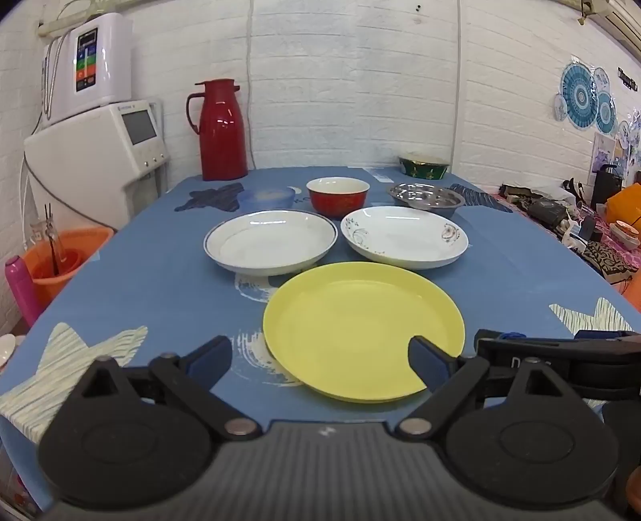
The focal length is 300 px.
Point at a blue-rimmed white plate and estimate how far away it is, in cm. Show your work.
Location: (269, 243)
Opposite edges: (205, 250), (337, 235)
Span in the image = sqrt((337 - 205)^2 + (250 - 235)^2) = 133 px
Physical span ≈ 16.9 cm
Distance from the camera = focal length * physical span / span in the image = 300 * 16.9 / 133 = 38.1 cm
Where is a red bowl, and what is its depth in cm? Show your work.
Location: (337, 196)
Opposite edges: (308, 191), (364, 203)
Span in the image = sqrt((364 - 308)^2 + (203 - 191)^2) = 57 px
Physical span ≈ 9.4 cm
Distance from the camera = focal length * physical span / span in the image = 300 * 9.4 / 57 = 49.5 cm
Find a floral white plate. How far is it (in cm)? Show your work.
Location: (404, 237)
Opposite edges: (340, 222), (465, 251)
Span in the image = sqrt((465 - 340)^2 + (251 - 222)^2) = 128 px
Physical span ≈ 17.6 cm
Distance from the camera = focal length * physical span / span in the image = 300 * 17.6 / 128 = 41.2 cm
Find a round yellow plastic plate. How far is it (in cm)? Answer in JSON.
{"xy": [363, 330], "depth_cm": 27.2}
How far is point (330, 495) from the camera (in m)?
0.04
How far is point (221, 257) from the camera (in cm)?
36.3
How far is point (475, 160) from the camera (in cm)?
93.7
